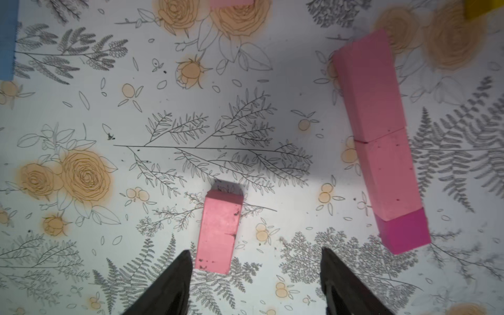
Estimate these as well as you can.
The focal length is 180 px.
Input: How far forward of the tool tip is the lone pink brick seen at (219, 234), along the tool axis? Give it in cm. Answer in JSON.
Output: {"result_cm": 3.6}
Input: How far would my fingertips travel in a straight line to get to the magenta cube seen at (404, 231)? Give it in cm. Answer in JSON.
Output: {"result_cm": 12.0}
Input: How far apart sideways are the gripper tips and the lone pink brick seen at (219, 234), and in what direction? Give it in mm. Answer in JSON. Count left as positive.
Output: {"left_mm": 28}
